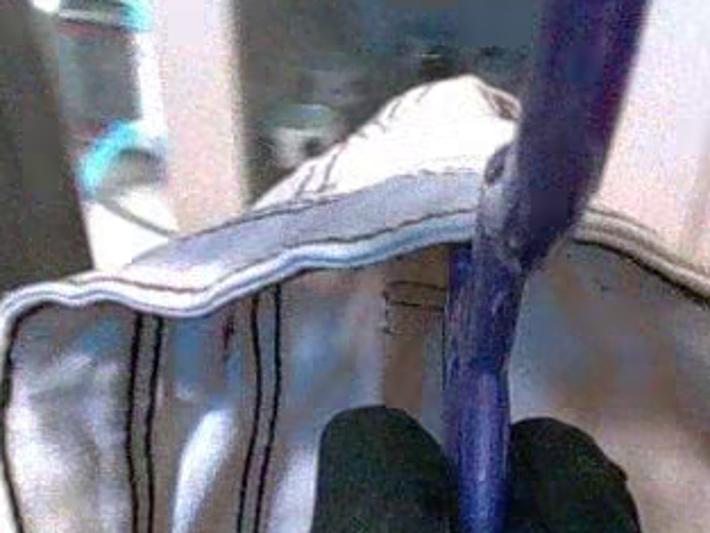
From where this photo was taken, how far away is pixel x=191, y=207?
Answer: 686 millimetres, roughly.
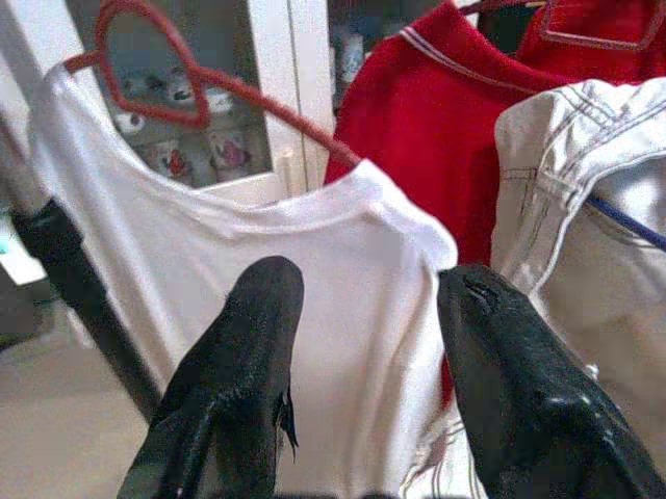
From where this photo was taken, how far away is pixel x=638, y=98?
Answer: 235 millimetres, roughly.
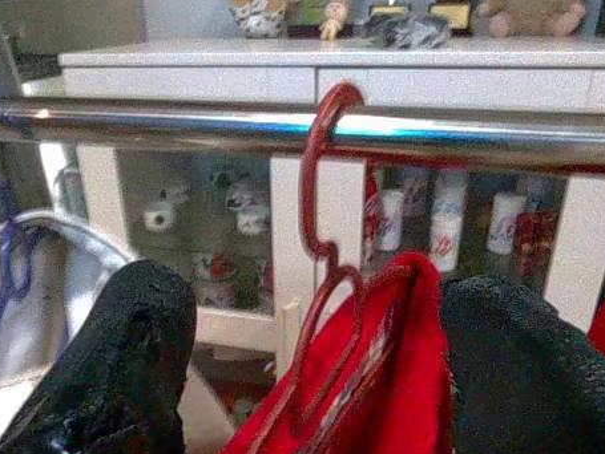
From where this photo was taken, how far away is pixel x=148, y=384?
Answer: 71 millimetres, roughly.
